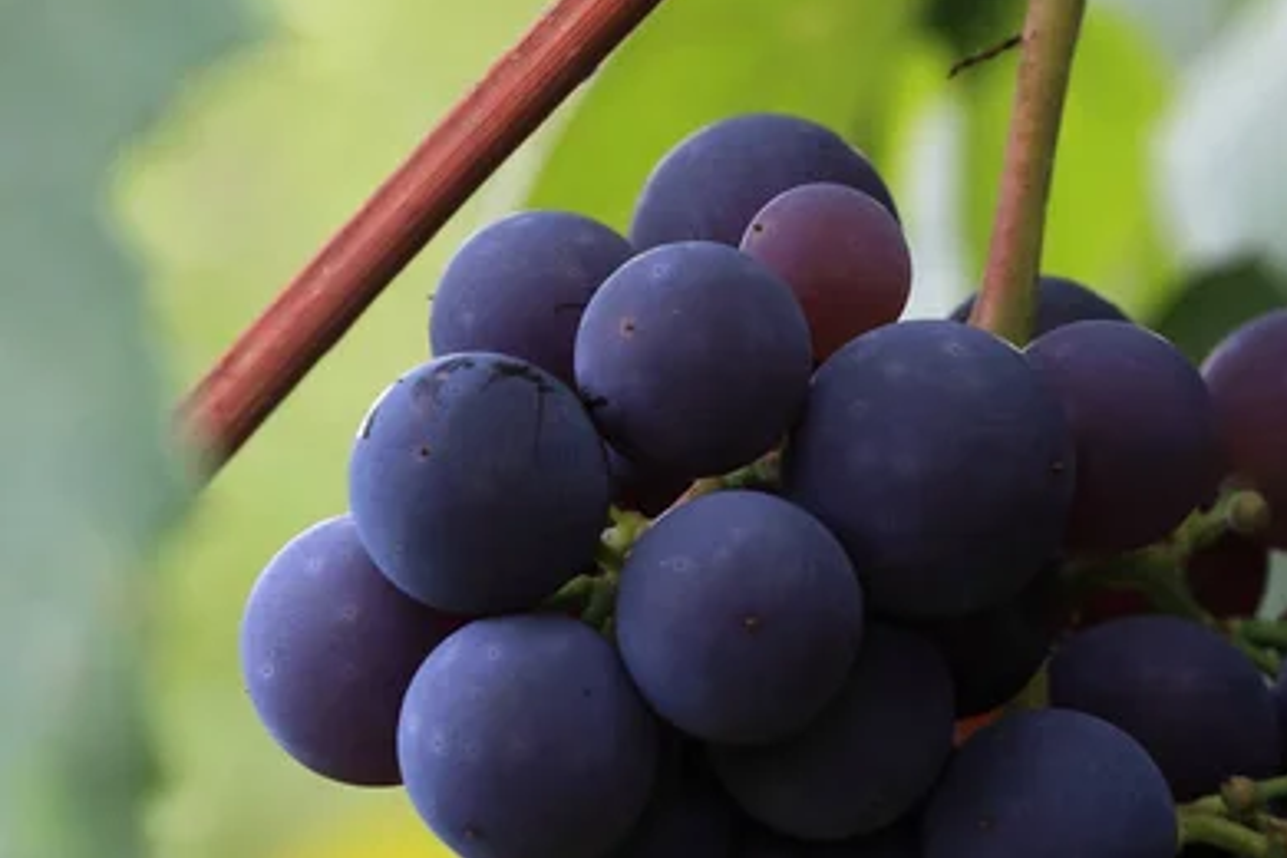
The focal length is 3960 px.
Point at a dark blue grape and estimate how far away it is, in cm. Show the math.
Pixel: (935, 466)
Opposite edges: (866, 334), (1004, 595)
Span in the image = sqrt((1004 - 866)**2 + (595 - 334)**2) = 295 px
Actual span ~ 1.7 cm
Distance from the camera = focal length * actual span / span in the image = 3960 * 1.7 / 295 = 22.8 cm
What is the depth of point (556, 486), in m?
0.228
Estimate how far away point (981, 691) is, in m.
0.245
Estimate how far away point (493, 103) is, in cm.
23.0
